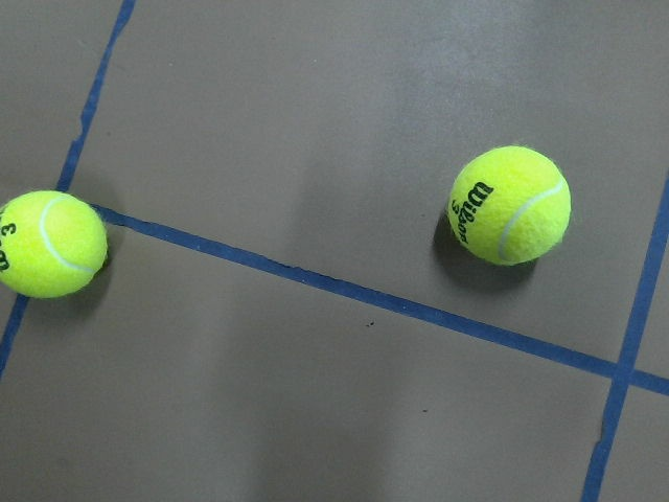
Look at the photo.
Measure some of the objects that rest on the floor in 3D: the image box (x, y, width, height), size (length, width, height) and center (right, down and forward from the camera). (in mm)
- yellow tennis ball: [446, 146, 125, 120]; [63, 60, 65]; [99, -23, 286] mm

